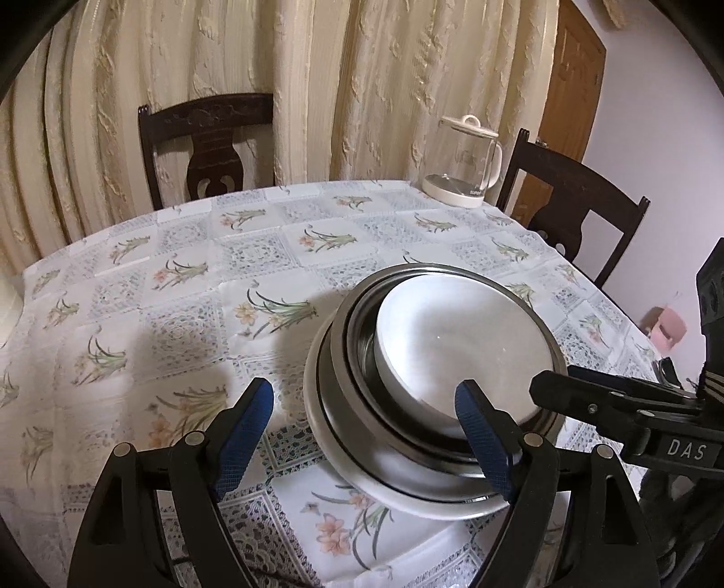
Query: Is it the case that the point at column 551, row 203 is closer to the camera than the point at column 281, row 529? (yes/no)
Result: no
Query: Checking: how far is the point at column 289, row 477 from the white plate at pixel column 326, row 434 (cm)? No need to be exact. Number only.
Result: 5
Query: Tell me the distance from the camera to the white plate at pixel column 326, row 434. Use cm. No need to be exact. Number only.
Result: 14
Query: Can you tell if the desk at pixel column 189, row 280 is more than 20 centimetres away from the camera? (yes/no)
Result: yes
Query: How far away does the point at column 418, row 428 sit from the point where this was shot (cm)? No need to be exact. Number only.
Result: 12
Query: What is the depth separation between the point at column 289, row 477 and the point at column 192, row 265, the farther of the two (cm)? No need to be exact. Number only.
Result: 14
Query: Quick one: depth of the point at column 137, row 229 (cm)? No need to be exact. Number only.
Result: 34
